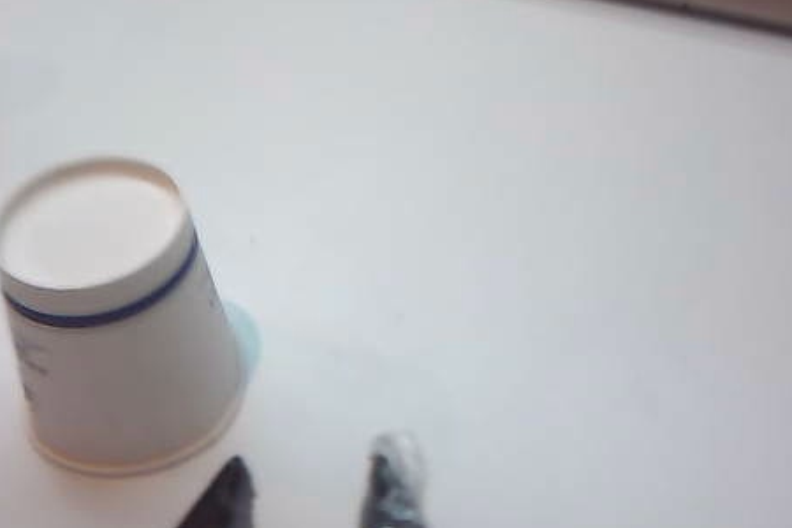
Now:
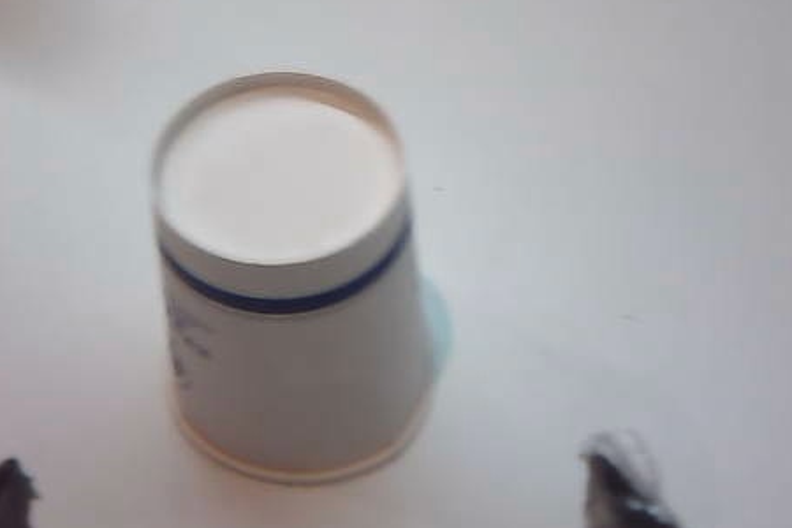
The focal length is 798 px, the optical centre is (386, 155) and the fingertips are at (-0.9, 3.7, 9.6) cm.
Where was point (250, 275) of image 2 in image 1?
[68, 298]
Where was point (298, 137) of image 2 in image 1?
[106, 201]
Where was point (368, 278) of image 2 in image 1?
[159, 294]
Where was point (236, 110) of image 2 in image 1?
[62, 187]
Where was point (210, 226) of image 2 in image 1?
[40, 269]
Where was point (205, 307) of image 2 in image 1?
[39, 331]
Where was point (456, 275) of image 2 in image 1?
[262, 306]
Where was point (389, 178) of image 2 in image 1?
[173, 221]
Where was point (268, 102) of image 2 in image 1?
[86, 180]
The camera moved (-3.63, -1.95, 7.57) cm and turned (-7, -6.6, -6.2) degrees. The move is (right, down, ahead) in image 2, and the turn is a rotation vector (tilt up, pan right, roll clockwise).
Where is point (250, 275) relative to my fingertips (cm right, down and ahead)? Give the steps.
Match in image 1: (68, 298)
Lens distortion: small
With the camera's turn undone = (68, 298) rotated by (7, 6.6, 6.2) degrees = (166, 167)
Parallax in y = 167 − 275 = -108 px
Pixels from centre = 167 − 155 = 12 px
Depth = (focal length × move down − pixels from centre × move ahead) / parallax = (798 × (-1.95) − 12 × 7.57) / (-108) = (-1556.1 − 90.84) / (-108) = -1646.94 / (-108) = 15.2 cm
Right of the camera = (x − centre x) × depth / focal length = (250 − 386) × 15.2 / 798 = -2.6 cm
Down from the camera = (y − centre y) × depth / focal length = (275 − 155) × 15.2 / 798 = 2.3 cm
From the fingertips = (right, down, depth) − fingertips = (-2.6, 2.3, 15.2) − (-0.9, 3.7, 9.6) = (-1.7, -1.4, 5.6) cm
Between the fingers? no
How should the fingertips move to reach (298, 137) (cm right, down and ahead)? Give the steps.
Match in image 1: (106, 201)
Lens distortion: small
With the camera's turn undone = (106, 201) rotated by (7, 6.6, 6.2) degrees = (207, 79)
Parallax in x = 207 − 298 = -91 px
Pixels from centre = 207 − 386 = -179 px
Depth = (focal length × move right − pixels from centre × move ahead) / parallax = (798 × (-3.63) − (-179) × 7.57) / (-91) = (-2896.74 − (-1355.03)) / (-91) = -1541.71 / (-91) = 16.9 cm
Right of the camera = (x − centre x) × depth / focal length = (298 − 386) × 16.9 / 798 = -1.9 cm
Down from the camera = (y − centre y) × depth / focal length = (137 − 155) × 16.9 / 798 = -0.4 cm
From the fingertips = (right, down, depth) − fingertips = (-1.9, -0.4, 16.9) − (-0.9, 3.7, 9.6) = (-1.0, -4.1, 7.3) cm
Between the fingers? no
